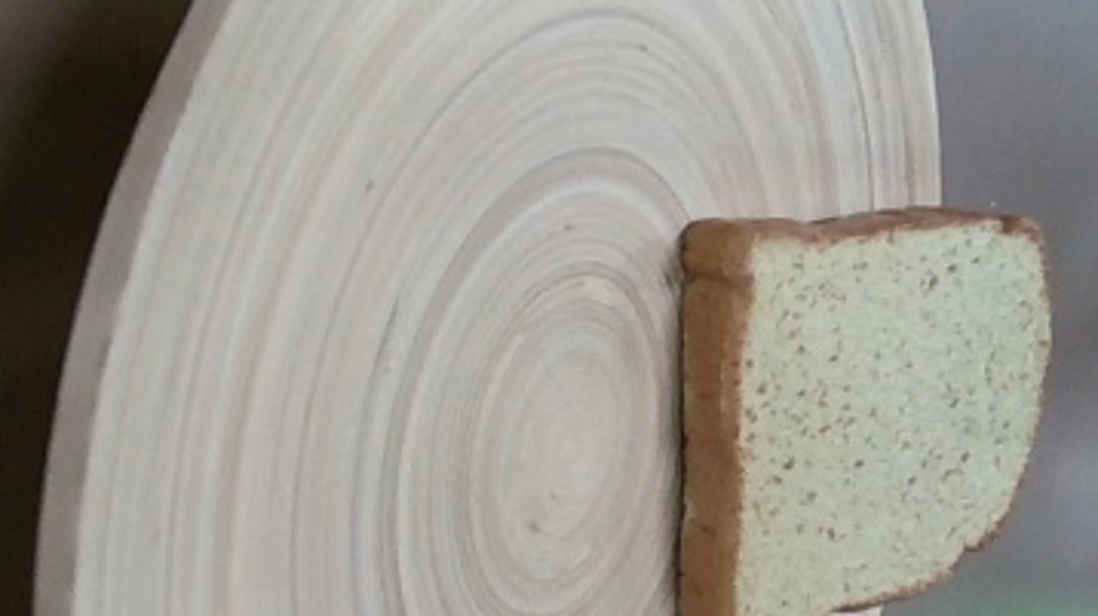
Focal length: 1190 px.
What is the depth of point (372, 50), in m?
0.165
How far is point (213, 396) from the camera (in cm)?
14.9
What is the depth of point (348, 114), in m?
0.165
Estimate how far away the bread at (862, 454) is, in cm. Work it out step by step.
Physical size ≈ 10.5 cm
Endpoints: (861, 606), (865, 217)
Apparent size = sqrt((865 - 861)^2 + (606 - 217)^2) = 389 px
Depth = focal length * physical size / apparent size = 1190 * 10.5 / 389 = 32.1 cm
